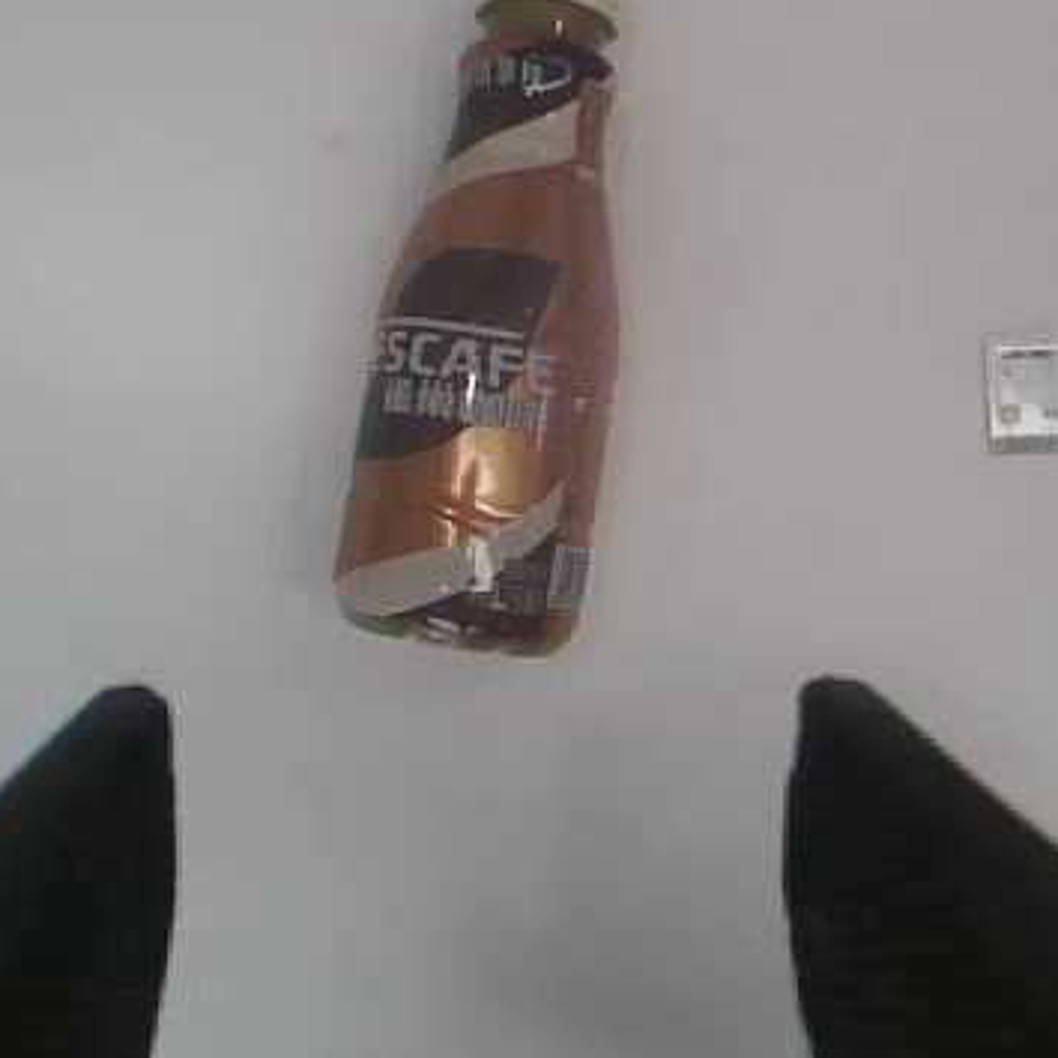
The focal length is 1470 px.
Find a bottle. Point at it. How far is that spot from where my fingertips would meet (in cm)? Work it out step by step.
Where the fingertips would meet: at (480, 789), depth ≈ 12.0 cm
Bottle: at (494, 345), depth ≈ 31.4 cm
Ahead = object depth - fingertip depth = 31.4 - 12.0 = 19.4 cm
Right of the fingertips ≈ 0.7 cm
Down from the fingertips ≈ -4.4 cm
Distance = sqrt(ahead^2 + right^2 + down^2) = sqrt(19.4^2 + 0.7^2 + (-4.4)^2) = 19.9 cm
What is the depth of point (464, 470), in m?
0.312
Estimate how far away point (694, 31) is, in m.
0.376
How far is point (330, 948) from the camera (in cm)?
36.5
